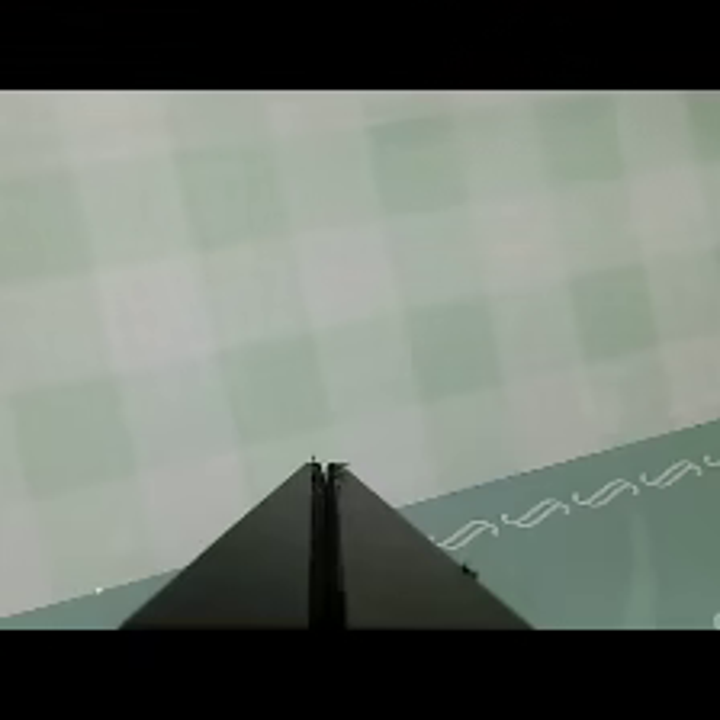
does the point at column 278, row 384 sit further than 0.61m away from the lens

no

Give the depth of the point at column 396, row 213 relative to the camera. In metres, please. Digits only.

0.320

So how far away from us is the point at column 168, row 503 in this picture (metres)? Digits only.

0.295

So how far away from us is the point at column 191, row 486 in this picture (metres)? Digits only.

0.297

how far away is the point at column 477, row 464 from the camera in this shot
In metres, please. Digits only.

0.327

